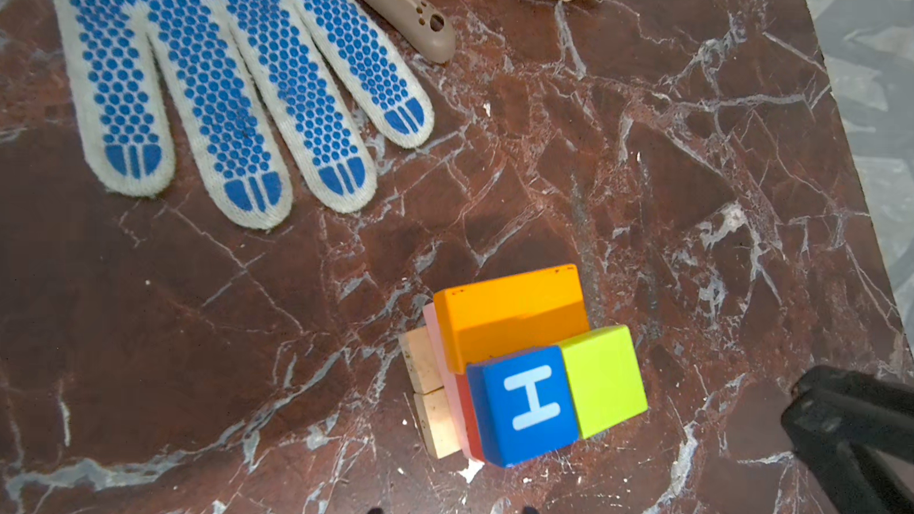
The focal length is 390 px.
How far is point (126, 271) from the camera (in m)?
0.137
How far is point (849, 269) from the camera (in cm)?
30.8
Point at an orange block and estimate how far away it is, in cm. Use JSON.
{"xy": [511, 311], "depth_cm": 14.1}
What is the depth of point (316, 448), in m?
0.154
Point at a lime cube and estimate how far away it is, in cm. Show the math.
Location: (604, 380)
Edge pixels: (592, 331), (615, 424)
Size in pixels = √((615 - 592)² + (424 - 331)²) = 96 px
Real size ≈ 3.1 cm
Distance = focal length · real size / size in pixels = 390 · 3.1 / 96 = 12.6 cm
